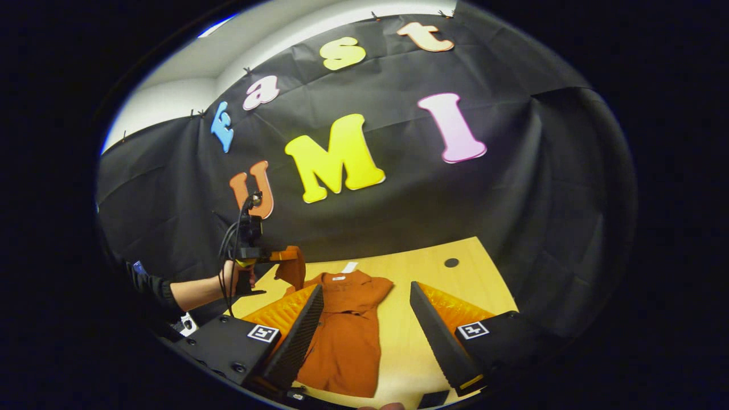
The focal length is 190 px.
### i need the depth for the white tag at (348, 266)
~78.2 cm

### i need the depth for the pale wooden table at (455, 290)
~45.7 cm

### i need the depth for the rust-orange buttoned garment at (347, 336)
~39.3 cm

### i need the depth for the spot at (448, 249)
~68.3 cm

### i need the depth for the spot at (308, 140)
~67.8 cm

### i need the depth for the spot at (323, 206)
~74.9 cm

